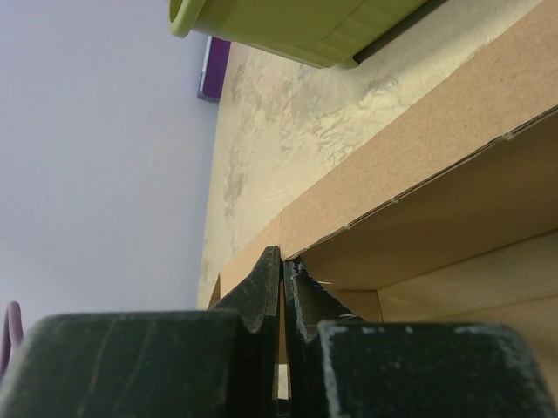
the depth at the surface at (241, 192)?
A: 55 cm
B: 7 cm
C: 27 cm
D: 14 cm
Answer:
A: 55 cm
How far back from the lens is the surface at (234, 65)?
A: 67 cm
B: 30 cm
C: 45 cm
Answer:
A: 67 cm
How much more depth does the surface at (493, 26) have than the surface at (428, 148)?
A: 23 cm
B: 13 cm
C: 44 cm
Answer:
B: 13 cm
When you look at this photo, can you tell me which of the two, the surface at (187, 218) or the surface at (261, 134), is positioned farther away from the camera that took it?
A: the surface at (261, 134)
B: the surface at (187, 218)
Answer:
B: the surface at (187, 218)
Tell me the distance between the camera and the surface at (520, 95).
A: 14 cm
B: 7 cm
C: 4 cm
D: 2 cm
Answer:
B: 7 cm
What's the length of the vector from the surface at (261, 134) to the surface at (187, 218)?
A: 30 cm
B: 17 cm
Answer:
A: 30 cm
